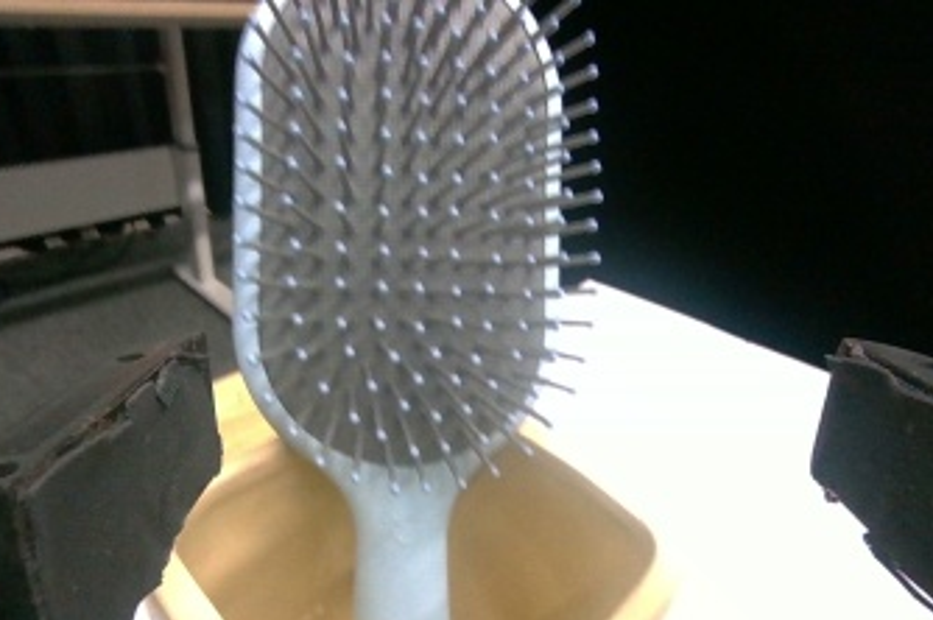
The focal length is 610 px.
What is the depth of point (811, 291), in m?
0.48
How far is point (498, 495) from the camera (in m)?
0.16
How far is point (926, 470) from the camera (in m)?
0.07
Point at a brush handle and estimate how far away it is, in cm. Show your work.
Location: (403, 523)
Opposite edges: (356, 573), (445, 573)
Size in pixels = 445 − 356 = 89 px
True size ≈ 2.0 cm
Depth = focal length × true size / size in pixels = 610 × 2.0 / 89 = 13.7 cm
